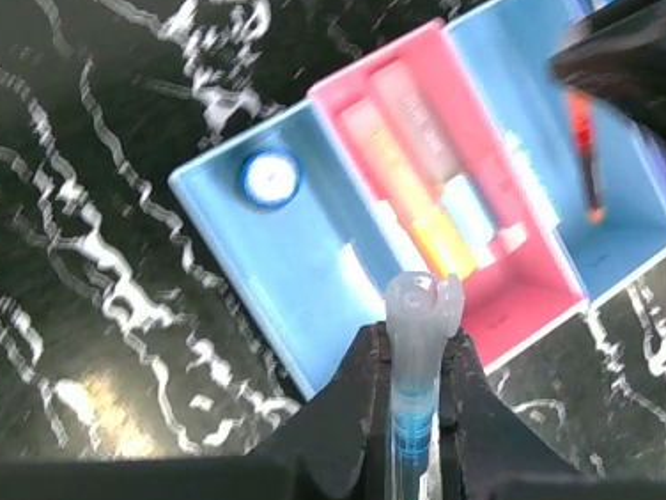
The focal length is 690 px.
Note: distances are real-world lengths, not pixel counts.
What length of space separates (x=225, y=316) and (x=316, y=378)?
0.062m

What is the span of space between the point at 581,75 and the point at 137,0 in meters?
0.243

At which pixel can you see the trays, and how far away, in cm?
(302, 296), 40.0 cm

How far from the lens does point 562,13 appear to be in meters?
0.357

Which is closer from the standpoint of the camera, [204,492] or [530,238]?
[204,492]

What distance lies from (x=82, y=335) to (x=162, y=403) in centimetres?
5.5

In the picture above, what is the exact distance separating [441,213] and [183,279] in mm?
148

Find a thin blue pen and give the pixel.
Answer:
(410,431)

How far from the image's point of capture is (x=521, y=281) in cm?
41.5

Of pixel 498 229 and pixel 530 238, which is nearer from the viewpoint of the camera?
pixel 530 238

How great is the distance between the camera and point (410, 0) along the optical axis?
0.407 meters

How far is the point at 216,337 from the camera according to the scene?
397mm

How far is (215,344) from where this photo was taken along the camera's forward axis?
15.63 inches

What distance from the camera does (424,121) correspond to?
392 millimetres

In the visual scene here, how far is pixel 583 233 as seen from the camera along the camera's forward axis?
431 millimetres

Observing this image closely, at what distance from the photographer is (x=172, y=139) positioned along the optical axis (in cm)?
38.7

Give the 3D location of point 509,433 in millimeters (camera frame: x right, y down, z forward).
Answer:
(23, 24, 86)

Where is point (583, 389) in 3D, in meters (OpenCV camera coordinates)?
(0.167, 0.093, 0.443)

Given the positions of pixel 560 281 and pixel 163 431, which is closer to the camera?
pixel 560 281
